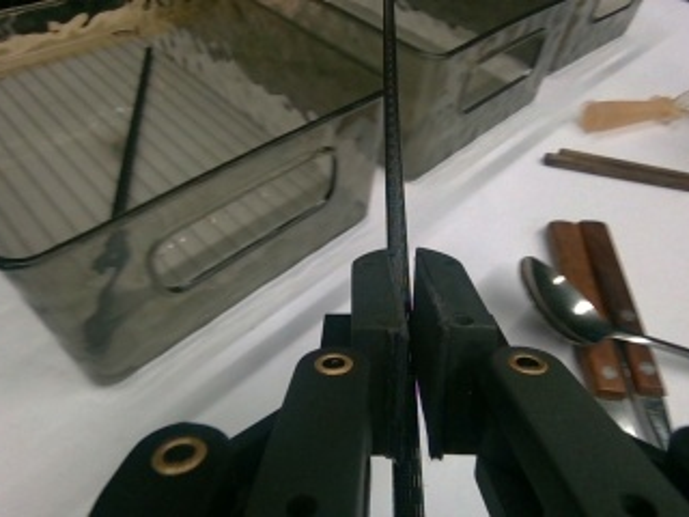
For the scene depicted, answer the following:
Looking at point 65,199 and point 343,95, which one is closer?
point 343,95

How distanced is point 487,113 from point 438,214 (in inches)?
3.22

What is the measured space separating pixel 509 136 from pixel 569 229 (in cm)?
9.4

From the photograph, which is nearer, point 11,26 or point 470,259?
point 470,259

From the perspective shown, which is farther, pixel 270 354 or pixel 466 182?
pixel 466 182

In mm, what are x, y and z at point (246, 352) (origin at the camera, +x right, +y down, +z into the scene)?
(-41, 39, 198)

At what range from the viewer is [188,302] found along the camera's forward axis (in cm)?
18.3

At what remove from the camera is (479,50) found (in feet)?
0.759

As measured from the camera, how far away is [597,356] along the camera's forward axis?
19.6 cm

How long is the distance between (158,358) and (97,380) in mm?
23

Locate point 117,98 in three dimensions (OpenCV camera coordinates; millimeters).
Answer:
(-144, -102, 300)

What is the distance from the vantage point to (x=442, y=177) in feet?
0.909

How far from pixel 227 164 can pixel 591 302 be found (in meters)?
0.173

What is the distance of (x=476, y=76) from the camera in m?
0.258

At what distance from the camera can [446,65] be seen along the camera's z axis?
216mm

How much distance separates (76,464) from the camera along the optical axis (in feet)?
0.546

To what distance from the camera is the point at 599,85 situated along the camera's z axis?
0.364 metres

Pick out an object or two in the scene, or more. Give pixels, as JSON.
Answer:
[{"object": "black chopstick", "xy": [395, 162]}]
